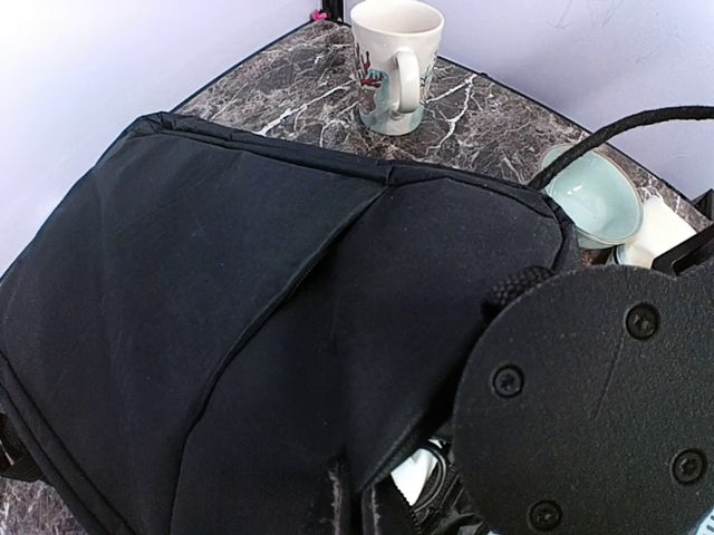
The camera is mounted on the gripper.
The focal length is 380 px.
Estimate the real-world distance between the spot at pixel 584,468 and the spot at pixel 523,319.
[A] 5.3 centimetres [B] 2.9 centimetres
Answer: B
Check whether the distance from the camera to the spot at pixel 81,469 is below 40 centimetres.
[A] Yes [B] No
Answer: A
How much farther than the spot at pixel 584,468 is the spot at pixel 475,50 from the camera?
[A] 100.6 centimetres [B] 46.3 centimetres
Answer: B
